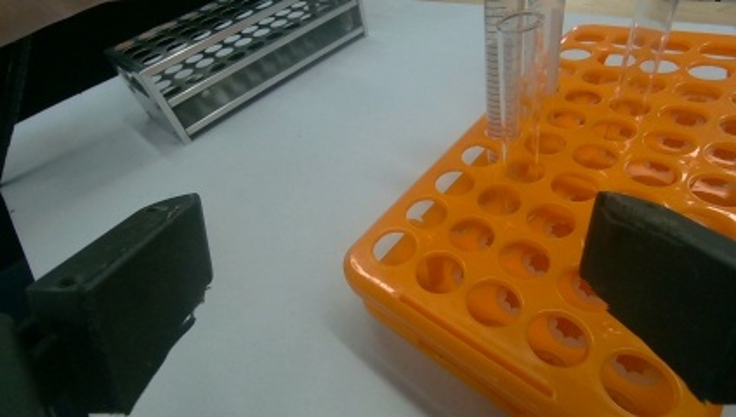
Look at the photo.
the orange rack near [556, 261] z distance from camera - 14 centimeters
distant one of the metal rack near [235, 61], the spot at [582, 346] - the metal rack near [235, 61]
measured depth of the spot at [353, 386] - 17 centimeters
depth reading for the spot at [315, 258] - 23 centimeters
depth reading for the spot at [663, 198] - 15 centimeters
distance from camera to the spot at [297, 82] - 39 centimeters
the spot at [252, 249] depth estimate - 24 centimeters
point-to-point distance the spot at [252, 249]–the metal rack near [235, 61] - 20 centimeters
